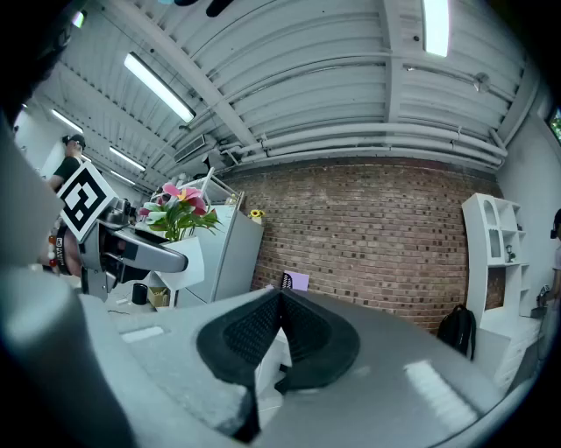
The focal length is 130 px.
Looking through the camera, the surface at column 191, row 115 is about 1.26 metres away.
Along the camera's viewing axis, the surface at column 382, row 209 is 1.21 metres out.
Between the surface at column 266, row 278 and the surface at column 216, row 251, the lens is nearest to the surface at column 216, row 251.
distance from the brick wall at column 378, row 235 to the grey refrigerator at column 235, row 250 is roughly 1.39 metres
